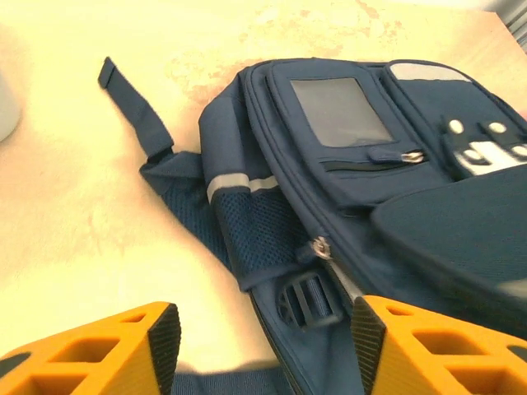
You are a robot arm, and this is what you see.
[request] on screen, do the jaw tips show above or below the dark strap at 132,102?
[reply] Below
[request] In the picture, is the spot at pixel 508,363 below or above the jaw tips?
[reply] Below
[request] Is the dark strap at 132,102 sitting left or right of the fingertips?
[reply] Left
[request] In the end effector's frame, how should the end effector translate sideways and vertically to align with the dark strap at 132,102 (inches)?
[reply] Left 4.5 in and up 0.9 in
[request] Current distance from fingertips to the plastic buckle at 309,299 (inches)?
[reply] 4.7 in
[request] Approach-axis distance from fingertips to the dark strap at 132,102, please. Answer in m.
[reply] 0.215 m
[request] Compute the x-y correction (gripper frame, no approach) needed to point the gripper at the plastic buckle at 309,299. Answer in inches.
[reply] Right 1.2 in and down 3.1 in
